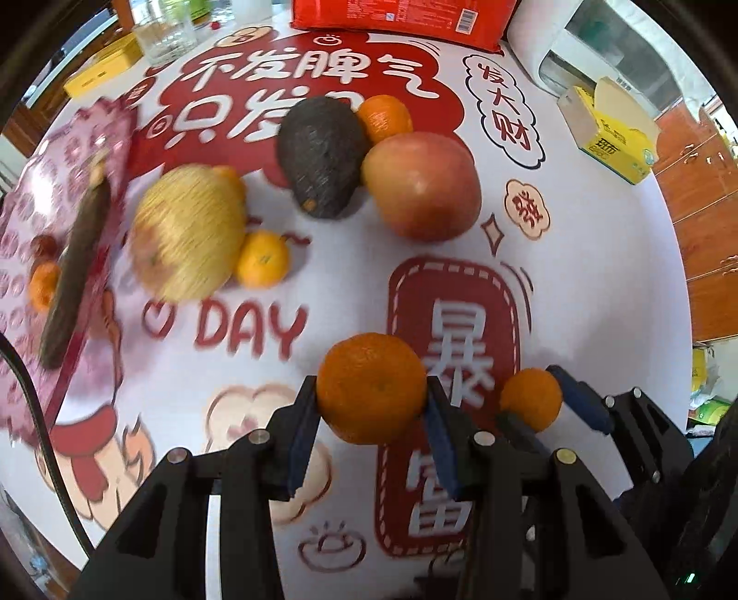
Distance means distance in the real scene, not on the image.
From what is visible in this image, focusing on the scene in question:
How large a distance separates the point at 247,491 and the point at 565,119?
46.2cm

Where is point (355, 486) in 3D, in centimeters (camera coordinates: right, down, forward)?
(-0.7, 10.5, 15.0)

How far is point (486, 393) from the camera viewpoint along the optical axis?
16.9 centimetres

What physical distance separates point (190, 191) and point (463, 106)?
25.7 cm

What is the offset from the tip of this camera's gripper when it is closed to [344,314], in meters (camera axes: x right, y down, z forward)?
(-0.013, -0.034, 0.036)

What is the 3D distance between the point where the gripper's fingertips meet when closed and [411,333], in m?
0.052

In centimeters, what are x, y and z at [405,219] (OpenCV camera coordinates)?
(1.9, -4.7, 13.6)

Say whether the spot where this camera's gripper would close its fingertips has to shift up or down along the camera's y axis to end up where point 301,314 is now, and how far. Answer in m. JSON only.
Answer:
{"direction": "up", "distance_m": 0.034}

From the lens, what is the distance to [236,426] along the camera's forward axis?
0.147 meters

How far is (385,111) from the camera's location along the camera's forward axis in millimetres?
151

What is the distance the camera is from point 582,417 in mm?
129

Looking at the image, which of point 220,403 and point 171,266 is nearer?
point 171,266

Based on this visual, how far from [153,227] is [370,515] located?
19.7 cm

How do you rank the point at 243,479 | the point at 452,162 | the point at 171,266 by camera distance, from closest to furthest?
the point at 243,479 → the point at 171,266 → the point at 452,162

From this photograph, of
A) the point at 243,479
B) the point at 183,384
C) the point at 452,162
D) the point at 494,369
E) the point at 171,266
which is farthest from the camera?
the point at 494,369

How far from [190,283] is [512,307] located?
196 mm

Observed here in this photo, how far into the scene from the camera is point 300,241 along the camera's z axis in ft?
0.558

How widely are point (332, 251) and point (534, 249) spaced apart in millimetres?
155

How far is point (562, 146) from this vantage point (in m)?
0.228

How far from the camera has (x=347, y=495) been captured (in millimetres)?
148

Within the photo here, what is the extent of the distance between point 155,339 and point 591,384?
0.336 m

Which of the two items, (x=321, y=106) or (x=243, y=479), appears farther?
(x=321, y=106)

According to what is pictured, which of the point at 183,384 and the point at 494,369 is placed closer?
the point at 183,384

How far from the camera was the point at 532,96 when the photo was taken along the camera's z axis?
24.1 cm

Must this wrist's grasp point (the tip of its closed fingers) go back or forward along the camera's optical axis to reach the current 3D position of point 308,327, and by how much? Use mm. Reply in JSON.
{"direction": "forward", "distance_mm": 32}

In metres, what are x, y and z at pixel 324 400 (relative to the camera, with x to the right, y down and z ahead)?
(-0.016, 0.033, 0.102)

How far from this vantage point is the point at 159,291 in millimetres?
111
